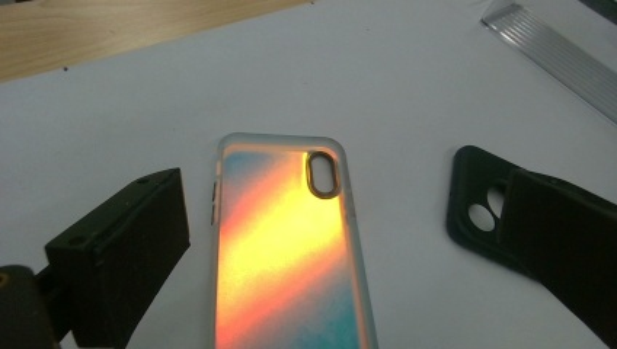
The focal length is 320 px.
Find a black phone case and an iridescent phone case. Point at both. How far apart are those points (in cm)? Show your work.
Black phone case: at (472, 211), depth ≈ 19.3 cm
Iridescent phone case: at (284, 246), depth ≈ 16.4 cm
Difference in the image plane ≈ 11.4 cm
Depth difference = 19.3 − 16.4 = 2.9 cm
Distance = √(difference in the image plane² + depth difference²) = √(11.4² + 2.9²) = 11.8 cm
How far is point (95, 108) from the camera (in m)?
0.180
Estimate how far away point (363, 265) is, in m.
0.168
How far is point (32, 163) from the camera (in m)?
0.156
